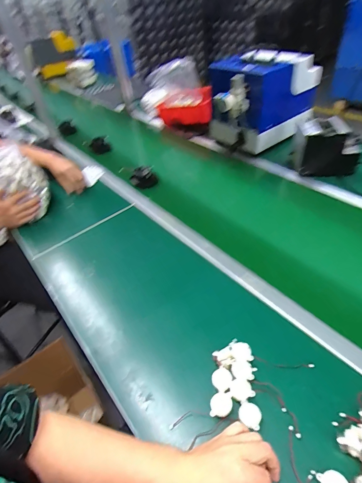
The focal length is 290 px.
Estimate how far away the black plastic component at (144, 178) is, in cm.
104.7
